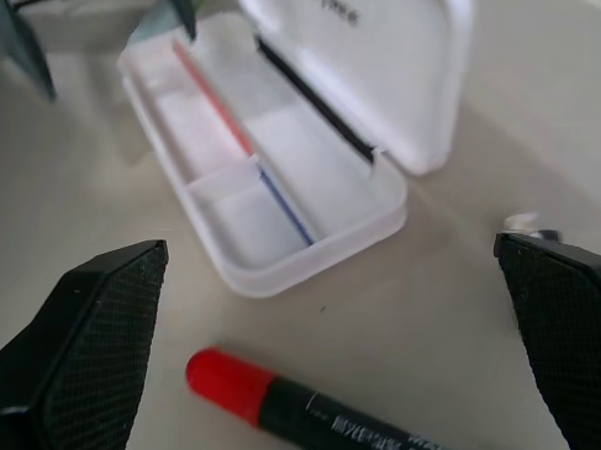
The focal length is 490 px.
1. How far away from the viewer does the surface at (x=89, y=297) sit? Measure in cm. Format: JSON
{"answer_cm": 6.9}
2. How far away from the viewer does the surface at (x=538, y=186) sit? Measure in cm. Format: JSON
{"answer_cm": 20.4}
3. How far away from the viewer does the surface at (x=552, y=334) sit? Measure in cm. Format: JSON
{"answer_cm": 8.2}
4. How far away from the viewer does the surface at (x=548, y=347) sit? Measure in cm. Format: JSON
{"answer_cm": 8.3}
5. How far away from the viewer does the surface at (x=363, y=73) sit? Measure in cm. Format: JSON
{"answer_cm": 19.7}
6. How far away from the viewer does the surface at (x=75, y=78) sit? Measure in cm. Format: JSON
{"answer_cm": 31.1}
